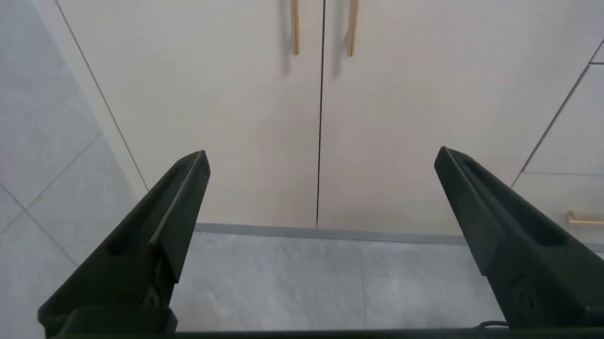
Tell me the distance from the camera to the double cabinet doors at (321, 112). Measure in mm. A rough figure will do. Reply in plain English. The camera is 542 mm from the double cabinet doors at (321, 112).
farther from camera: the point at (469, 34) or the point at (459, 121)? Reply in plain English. My answer is the point at (459, 121).
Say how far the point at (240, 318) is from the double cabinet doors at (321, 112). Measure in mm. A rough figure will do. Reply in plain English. That's roughly 531 mm.
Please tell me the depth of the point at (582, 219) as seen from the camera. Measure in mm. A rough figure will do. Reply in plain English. Its depth is about 711 mm.
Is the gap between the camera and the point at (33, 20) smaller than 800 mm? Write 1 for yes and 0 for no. 1
